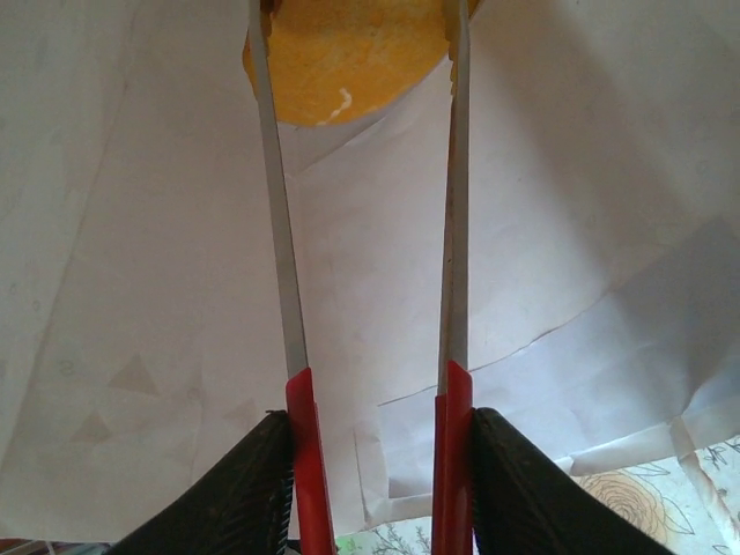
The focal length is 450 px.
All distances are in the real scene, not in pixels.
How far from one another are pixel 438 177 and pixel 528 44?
7.2 cm

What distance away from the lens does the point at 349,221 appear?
268mm

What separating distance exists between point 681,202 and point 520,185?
67mm

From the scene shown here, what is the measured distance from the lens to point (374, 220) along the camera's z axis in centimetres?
26.0

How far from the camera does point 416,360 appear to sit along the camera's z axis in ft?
0.869

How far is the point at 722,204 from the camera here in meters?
0.176

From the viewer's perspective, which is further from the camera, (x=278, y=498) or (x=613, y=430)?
(x=613, y=430)

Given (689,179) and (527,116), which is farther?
(527,116)

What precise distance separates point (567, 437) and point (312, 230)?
18.1cm

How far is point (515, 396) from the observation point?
23.4cm

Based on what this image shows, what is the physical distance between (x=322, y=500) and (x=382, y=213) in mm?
187

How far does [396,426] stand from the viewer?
0.925 ft

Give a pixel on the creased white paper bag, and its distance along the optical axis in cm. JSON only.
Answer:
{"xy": [555, 208], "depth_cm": 21.3}

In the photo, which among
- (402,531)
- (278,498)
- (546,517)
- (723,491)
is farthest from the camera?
(402,531)

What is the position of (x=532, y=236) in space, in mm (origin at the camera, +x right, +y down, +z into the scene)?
(79, -22, 220)

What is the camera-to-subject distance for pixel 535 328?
22.5 cm

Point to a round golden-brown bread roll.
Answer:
(347, 58)

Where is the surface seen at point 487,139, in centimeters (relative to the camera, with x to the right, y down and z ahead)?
(5.6, -6.9, 21.7)

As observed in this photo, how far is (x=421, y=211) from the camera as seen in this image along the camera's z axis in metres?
0.243
